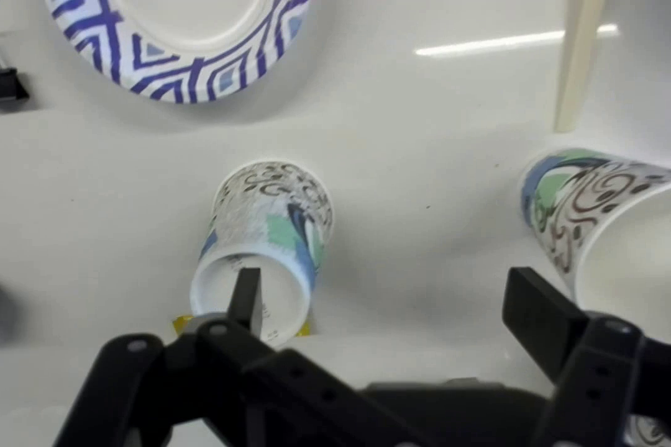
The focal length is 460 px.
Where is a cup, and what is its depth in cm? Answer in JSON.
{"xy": [270, 227], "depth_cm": 23.5}
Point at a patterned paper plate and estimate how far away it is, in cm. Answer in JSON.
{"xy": [182, 50], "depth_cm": 28.1}
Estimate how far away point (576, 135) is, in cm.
29.1
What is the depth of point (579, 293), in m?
0.213
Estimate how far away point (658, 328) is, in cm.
34.5
